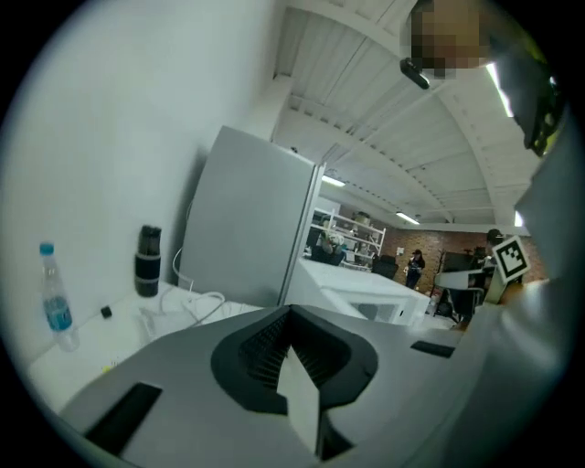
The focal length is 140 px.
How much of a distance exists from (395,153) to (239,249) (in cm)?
284.5

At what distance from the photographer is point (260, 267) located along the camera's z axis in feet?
2.057

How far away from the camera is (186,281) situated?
0.513 meters

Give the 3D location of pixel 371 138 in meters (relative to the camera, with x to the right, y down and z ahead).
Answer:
(1.284, -1.576, 1.817)

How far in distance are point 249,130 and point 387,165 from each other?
2.429 meters

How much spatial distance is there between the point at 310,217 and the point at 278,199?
179mm

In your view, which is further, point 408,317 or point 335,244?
point 335,244

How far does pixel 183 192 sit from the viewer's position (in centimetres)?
54.1

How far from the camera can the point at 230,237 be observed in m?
0.568

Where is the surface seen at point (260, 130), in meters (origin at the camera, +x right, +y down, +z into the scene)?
(-0.314, -0.995, 1.116)

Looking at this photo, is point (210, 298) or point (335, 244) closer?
point (210, 298)

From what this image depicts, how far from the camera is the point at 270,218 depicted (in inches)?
24.42

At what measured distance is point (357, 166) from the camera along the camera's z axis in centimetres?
276.5

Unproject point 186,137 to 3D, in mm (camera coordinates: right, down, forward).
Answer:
(-451, -413, 429)

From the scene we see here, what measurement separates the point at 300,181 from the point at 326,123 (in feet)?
6.595

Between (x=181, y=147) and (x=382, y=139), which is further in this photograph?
(x=382, y=139)

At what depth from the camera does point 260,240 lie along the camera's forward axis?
24.26 inches

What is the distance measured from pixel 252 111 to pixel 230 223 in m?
1.241

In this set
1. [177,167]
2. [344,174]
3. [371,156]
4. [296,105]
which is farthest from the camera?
[344,174]

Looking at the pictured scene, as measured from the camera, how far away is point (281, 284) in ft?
2.209

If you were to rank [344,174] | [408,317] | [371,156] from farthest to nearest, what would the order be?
[344,174]
[371,156]
[408,317]

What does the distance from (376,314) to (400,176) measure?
295.3 cm

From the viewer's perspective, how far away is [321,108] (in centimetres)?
156.5
